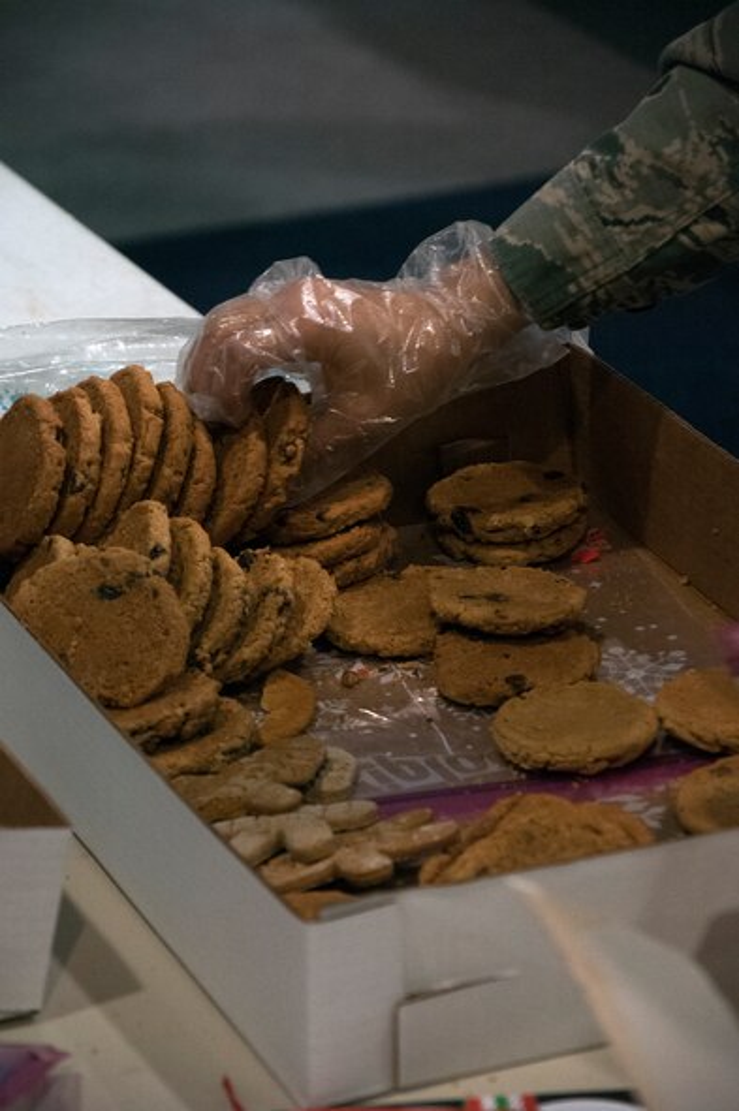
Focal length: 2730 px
<question>Width of the peanut butter cookie at (108, 623) please. Answer in a sentence.</question>
<answer>From the image, the width of the peanut butter cookie at (108, 623) is estimated at 7.6 cm.</answer>
<question>Along whichever side is longest, how long is the round cookie at (536, 837)? Answer in a sentence.</question>
<answer>Tip to tip, the round cookie at (536, 837) measures about 8.7 cm.</answer>
<question>Tell me how far it is between the round cookie at (536, 837) and the peanut butter cookie at (108, 623). Answer in a sentence.</question>
<answer>The vector from the round cookie at (536, 837) to the peanut butter cookie at (108, 623) has a length of 22.7 cm.</answer>
